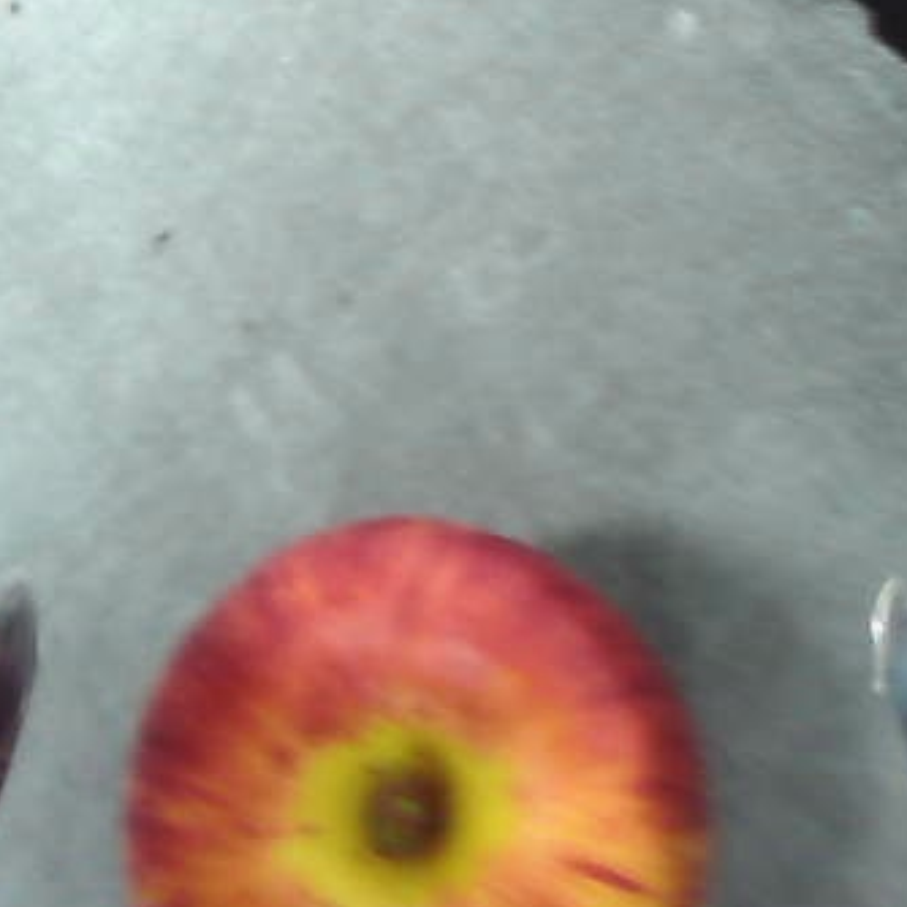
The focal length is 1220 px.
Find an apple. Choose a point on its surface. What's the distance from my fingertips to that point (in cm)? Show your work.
Where the fingertips would meet: pixel (465, 615), depth: about 13.4 cm
Apple: pixel (411, 737), depth: about 12.9 cm
Forward = object depth - fingertip depth = 12.9 - 13.4 = -0.5 cm
Right of the fingertips: about -0.6 cm
Down from the fingertips: about 1.2 cm
Total distance = sqrt(forward^2 + right^2 + down^2) = sqrt((-0.5)^2 + (-0.6)^2 + 1.2^2) = 1.4 cm
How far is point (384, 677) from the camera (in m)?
0.130
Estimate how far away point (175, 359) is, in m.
0.225
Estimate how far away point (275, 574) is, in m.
0.140
